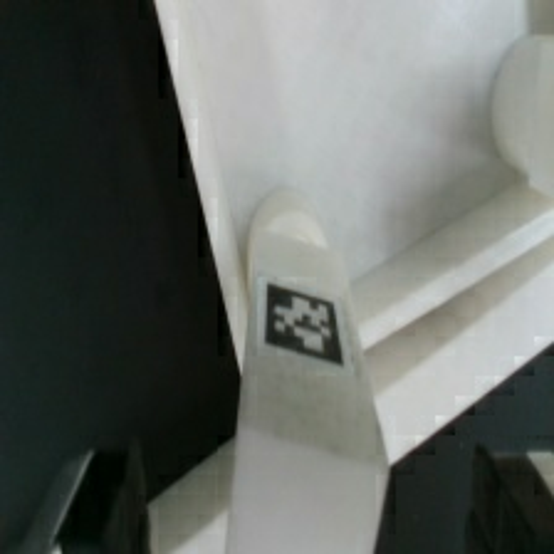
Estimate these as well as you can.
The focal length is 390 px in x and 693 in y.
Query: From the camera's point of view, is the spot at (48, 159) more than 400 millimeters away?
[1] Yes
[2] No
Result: [2]
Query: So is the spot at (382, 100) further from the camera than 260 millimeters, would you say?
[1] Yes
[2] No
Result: [2]
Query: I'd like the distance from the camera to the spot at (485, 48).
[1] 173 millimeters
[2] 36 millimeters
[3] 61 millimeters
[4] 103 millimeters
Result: [1]
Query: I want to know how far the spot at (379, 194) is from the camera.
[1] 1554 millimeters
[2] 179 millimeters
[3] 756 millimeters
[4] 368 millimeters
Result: [2]
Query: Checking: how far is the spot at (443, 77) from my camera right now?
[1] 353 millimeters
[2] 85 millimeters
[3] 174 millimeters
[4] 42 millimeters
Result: [3]
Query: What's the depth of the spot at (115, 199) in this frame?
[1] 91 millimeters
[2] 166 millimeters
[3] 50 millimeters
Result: [2]
